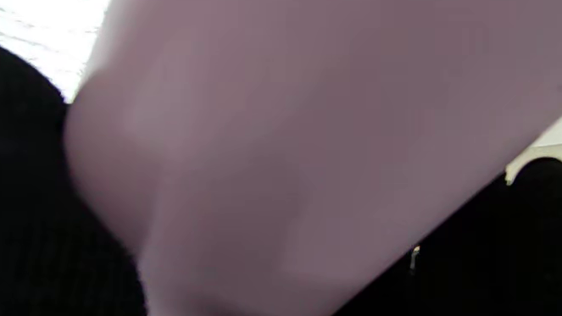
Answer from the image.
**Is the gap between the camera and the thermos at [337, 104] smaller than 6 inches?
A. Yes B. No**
A. Yes

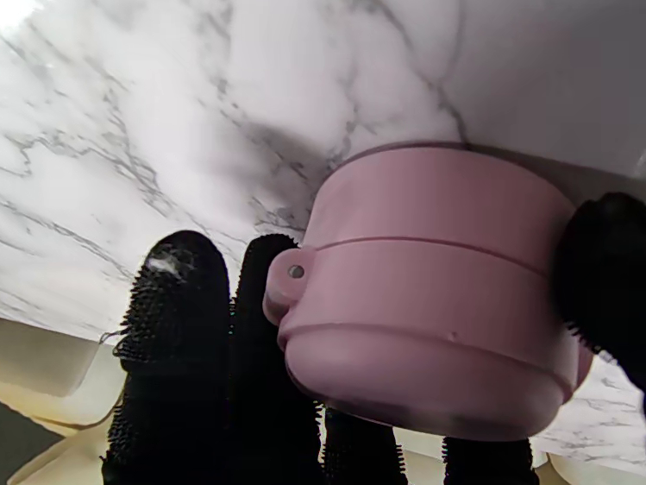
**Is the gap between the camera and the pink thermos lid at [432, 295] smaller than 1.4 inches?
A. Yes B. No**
B. No

